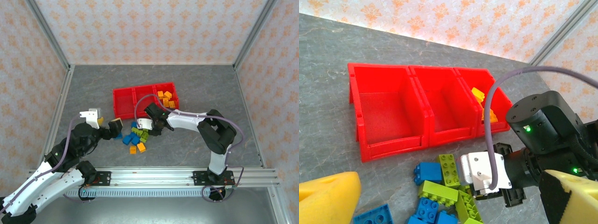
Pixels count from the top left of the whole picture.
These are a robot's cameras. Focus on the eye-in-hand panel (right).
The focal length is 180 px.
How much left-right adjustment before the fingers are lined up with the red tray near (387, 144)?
103 mm left.

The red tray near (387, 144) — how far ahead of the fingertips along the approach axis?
Roughly 186 mm.

